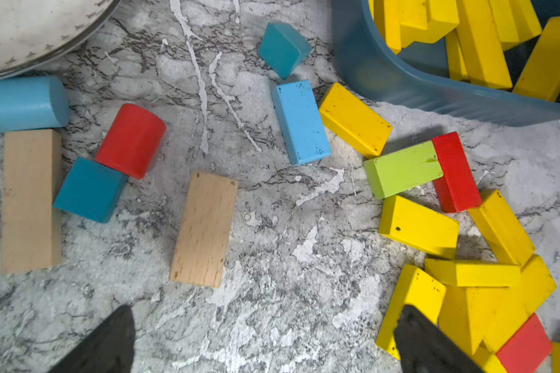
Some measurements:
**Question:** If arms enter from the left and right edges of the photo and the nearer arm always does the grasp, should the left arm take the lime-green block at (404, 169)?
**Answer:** no

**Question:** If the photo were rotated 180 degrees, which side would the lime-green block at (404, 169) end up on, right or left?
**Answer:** left

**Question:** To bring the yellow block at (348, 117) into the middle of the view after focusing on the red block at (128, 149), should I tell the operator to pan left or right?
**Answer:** right

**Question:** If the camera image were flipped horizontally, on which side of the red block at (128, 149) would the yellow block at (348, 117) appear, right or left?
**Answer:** left

